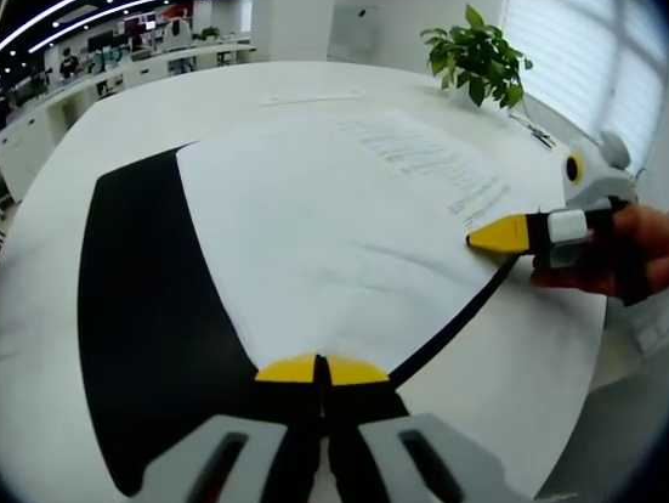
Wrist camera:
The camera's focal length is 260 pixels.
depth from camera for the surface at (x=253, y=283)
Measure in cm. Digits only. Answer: 14.9
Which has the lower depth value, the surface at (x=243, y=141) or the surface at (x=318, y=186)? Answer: surface at (x=318, y=186)
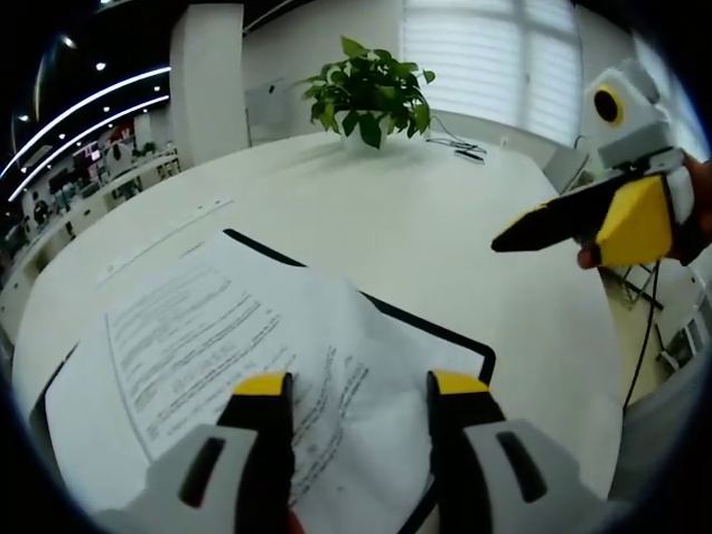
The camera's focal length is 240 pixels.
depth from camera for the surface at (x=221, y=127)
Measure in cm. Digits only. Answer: 198.1
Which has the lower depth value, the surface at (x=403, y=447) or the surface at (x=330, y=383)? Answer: surface at (x=403, y=447)
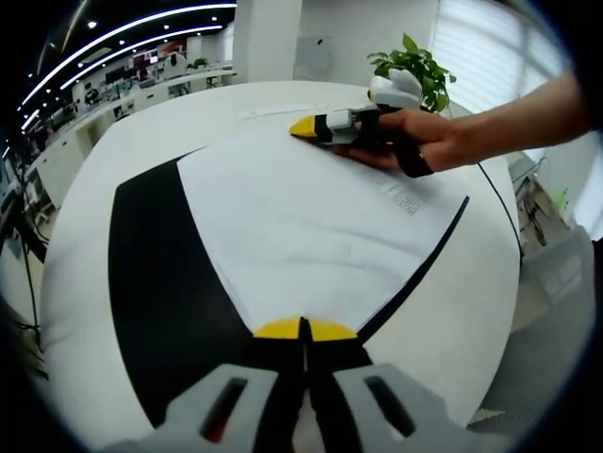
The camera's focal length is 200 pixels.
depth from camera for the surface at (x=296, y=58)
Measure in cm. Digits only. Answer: 264.5
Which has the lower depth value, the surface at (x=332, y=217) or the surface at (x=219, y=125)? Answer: surface at (x=332, y=217)
